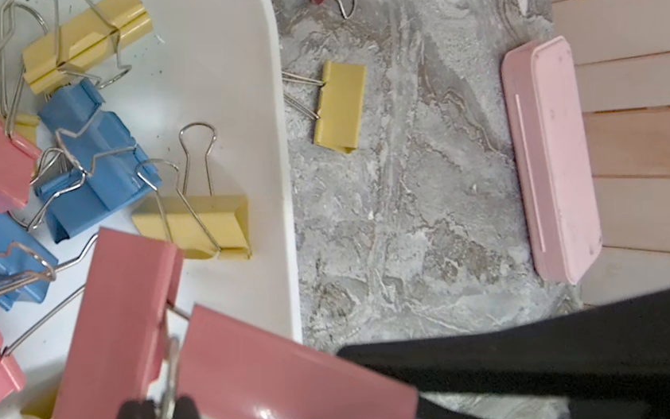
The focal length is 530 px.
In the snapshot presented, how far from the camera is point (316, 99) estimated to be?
34.0 centimetres

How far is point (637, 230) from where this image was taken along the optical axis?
2.257 ft

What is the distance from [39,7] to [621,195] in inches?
25.07

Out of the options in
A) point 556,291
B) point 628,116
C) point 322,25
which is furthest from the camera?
point 628,116

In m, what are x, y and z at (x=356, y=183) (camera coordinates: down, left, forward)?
(-0.017, -0.010, 0.374)

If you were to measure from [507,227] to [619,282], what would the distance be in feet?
0.735

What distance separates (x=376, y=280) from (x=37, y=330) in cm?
23.6

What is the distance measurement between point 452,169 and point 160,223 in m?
0.286

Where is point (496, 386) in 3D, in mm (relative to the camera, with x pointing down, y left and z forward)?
(31, -28, 128)

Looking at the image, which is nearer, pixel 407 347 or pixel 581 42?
pixel 407 347

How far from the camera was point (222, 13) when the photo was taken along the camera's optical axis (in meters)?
0.220

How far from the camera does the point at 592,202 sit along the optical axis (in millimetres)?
614

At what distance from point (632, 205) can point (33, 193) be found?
63.2cm

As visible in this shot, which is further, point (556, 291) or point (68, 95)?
point (556, 291)

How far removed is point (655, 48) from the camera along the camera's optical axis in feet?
2.092

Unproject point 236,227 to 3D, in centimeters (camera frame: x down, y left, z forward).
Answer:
(0.8, 4.2, 23.2)

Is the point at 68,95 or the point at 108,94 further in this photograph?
the point at 108,94

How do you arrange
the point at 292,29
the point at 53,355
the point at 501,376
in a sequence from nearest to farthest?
the point at 501,376, the point at 53,355, the point at 292,29

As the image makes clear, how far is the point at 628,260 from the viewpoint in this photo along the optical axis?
69.9 centimetres

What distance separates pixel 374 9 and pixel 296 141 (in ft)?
0.387

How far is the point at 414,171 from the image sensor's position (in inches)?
16.84

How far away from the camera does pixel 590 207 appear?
0.609m

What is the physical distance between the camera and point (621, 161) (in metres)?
0.679
